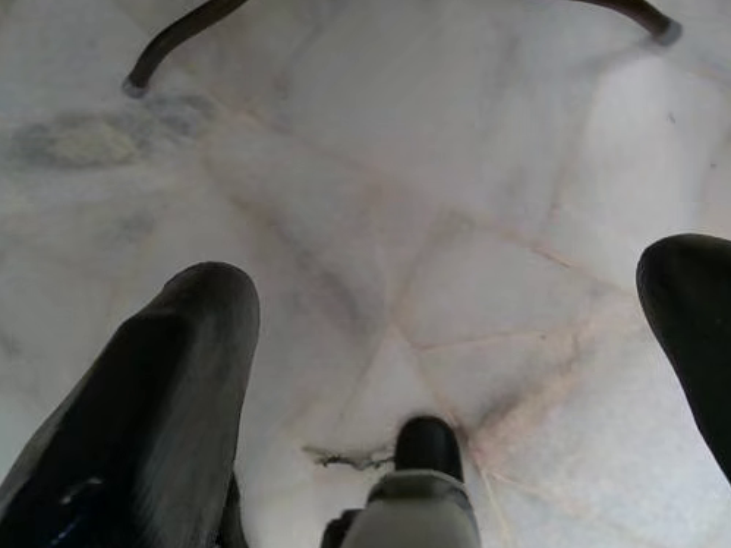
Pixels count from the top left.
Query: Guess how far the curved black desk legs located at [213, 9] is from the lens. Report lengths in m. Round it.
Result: 0.61 meters
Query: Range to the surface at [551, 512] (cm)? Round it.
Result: 62 centimeters
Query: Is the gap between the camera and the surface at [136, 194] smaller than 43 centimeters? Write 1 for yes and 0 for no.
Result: 0
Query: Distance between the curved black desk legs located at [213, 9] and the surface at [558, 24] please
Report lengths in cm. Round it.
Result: 39 centimeters
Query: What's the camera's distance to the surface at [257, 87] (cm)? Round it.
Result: 72 centimeters
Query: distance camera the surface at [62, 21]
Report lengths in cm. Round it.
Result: 82 centimeters
